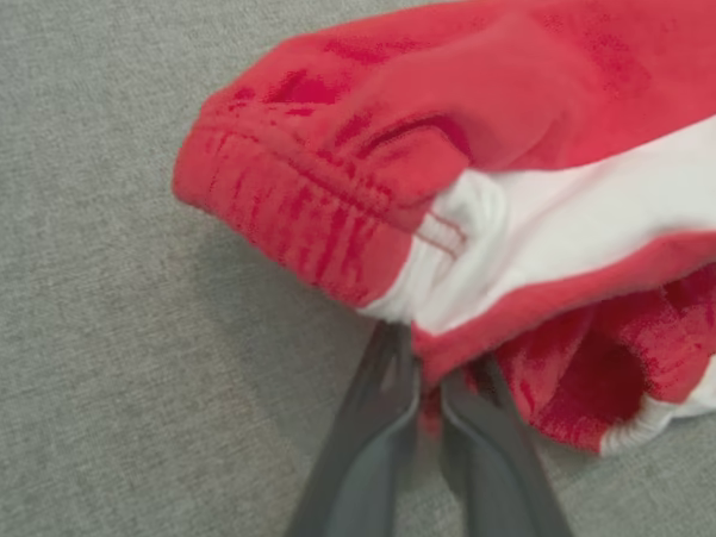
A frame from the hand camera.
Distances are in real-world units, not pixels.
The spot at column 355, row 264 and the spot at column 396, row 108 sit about 2.4 cm from each other.
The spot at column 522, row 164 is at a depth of 9.8 cm.
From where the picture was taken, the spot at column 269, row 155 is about 9.6 cm away.
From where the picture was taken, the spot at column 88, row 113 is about 17.5 cm away.
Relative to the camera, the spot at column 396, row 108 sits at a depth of 8.9 cm.
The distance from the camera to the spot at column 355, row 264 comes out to 9.0 cm.
